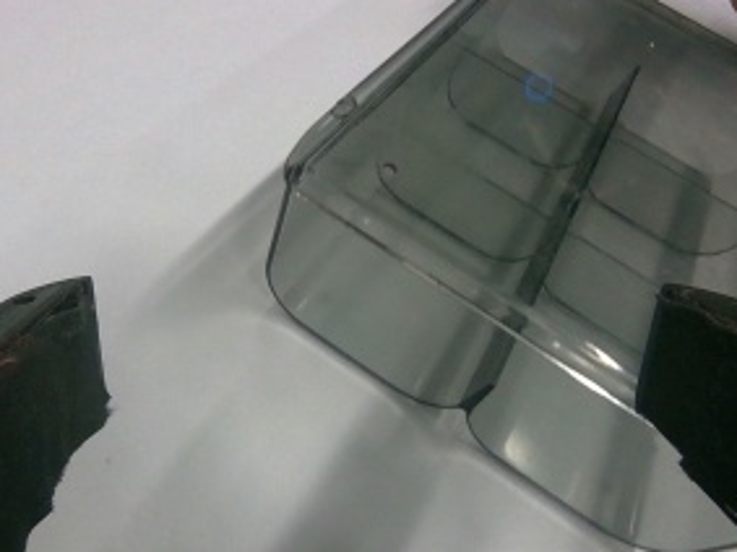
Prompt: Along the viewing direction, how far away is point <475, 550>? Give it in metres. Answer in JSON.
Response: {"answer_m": 0.133}

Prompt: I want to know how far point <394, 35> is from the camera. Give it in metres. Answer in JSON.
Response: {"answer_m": 0.251}

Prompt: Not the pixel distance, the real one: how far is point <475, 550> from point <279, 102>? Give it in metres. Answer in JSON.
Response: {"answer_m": 0.154}

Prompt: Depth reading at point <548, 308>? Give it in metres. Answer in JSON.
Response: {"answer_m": 0.182}

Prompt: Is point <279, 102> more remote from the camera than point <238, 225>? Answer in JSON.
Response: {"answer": true}

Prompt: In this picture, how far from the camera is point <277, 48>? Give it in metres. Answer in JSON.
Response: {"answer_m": 0.220}

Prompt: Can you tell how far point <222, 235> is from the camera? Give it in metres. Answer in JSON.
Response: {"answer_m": 0.161}

